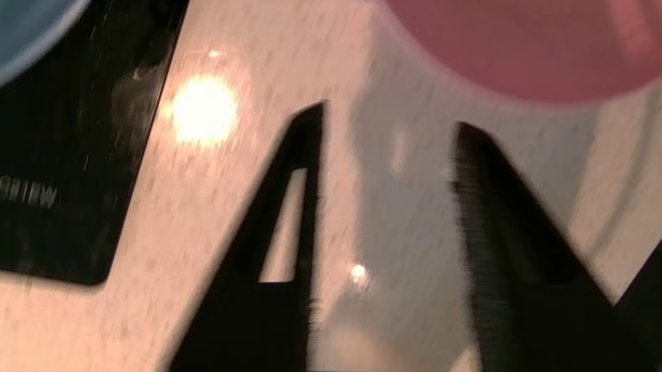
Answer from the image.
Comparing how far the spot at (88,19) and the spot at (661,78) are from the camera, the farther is the spot at (661,78).
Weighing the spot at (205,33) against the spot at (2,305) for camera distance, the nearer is the spot at (205,33).
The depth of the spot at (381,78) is 0.219 meters.
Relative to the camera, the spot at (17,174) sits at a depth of 0.205 meters.
